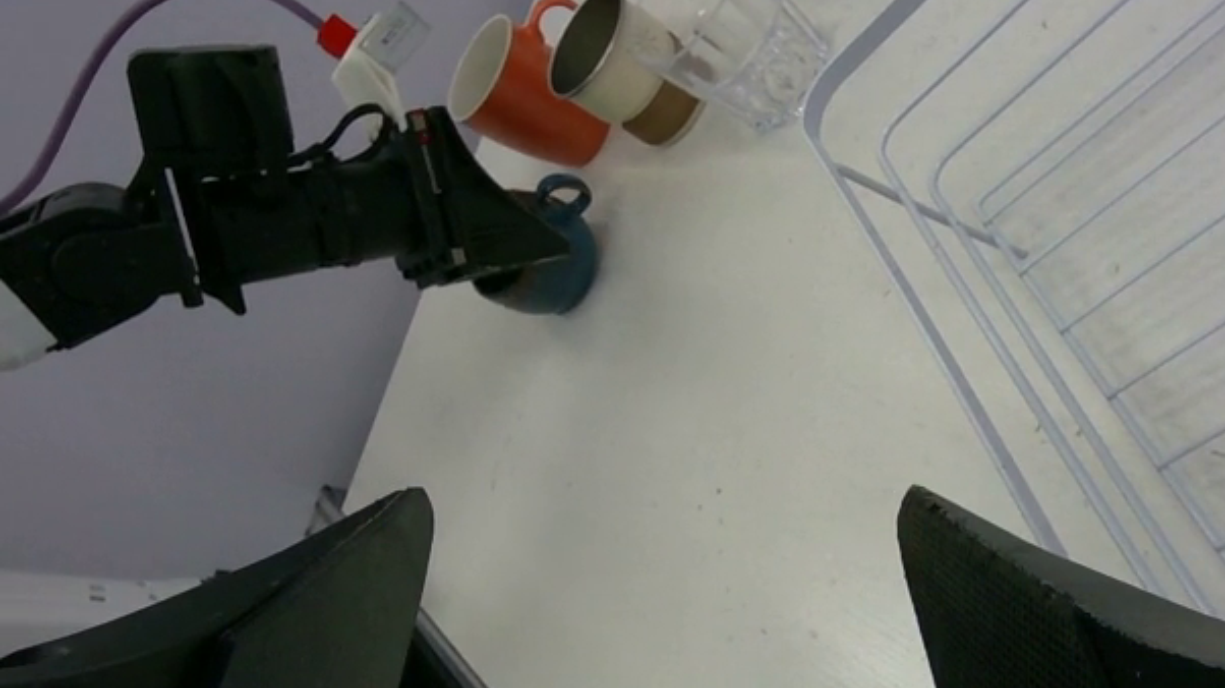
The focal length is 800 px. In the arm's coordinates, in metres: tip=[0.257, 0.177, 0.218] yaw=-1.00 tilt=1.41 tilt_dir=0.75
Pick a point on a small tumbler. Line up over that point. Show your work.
Small tumbler: at (753, 53)
Going straight down, the gripper lands at: (1095, 622)
Offset right in the image ≈ -0.085 m
Offset up in the image ≈ 0.296 m
Image right, in the arm's axes = (cos(yaw), sin(yaw)) = (cos(-1.00), sin(-1.00)) = (0.540, -0.841)
Image up, in the arm's axes = (-sin(yaw), cos(yaw)) = (0.841, 0.540)
Move = offset right · image right + offset up · image up = -0.085 · (0.540, -0.841) + 0.296 · (0.841, 0.540) = (0.203, 0.231) m
New position = tip + move = (0.257, 0.177) + (0.203, 0.231) = (0.460, 0.408) m
Distance to move = √(0.203² + 0.231²) = 0.308 m
Lined up to begin with (within 0.02 m)? 0.308 ≥ 0.02, so no
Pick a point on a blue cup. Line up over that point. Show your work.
Blue cup: at (550, 288)
Going straight down, the gripper lands at: (1095, 622)
Offset right in the image ≈ -0.290 m
Offset up in the image ≈ 0.257 m
Image right, in the arm's axes = (cos(yaw), sin(yaw)) = (cos(-1.00), sin(-1.00)) = (0.540, -0.841)
Image up, in the arm's axes = (-sin(yaw), cos(yaw)) = (0.841, 0.540)
Move = offset right · image right + offset up · image up = -0.290 · (0.540, -0.841) + 0.257 · (0.841, 0.540) = (0.060, 0.383) m
New position = tip + move = (0.257, 0.177) + (0.060, 0.383) = (0.317, 0.560) m
Distance to move = √(0.060² + 0.383²) = 0.388 m
Lined up to begin with (within 0.02 m)? 0.388 ≥ 0.02, so no
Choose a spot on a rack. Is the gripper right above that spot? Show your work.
Rack: at (1083, 127)
Going straight down, the gripper lands at: (1095, 622)
Offset right in the image ≈ 0.042 m
Offset up in the image ≈ 0.194 m
Image right, in the arm's axes = (cos(yaw), sin(yaw)) = (cos(-1.00), sin(-1.00)) = (0.540, -0.841)
Image up, in the arm's axes = (-sin(yaw), cos(yaw)) = (0.841, 0.540)
Move = offset right · image right + offset up · image up = 0.042 · (0.540, -0.841) + 0.194 · (0.841, 0.540) = (0.186, 0.069) m
New position = tip + move = (0.257, 0.177) + (0.186, 0.069) = (0.443, 0.246) m
Distance to move = √(0.186² + 0.069²) = 0.198 m
Lined up (within 0.02 m)? 0.198 ≥ 0.02, so no
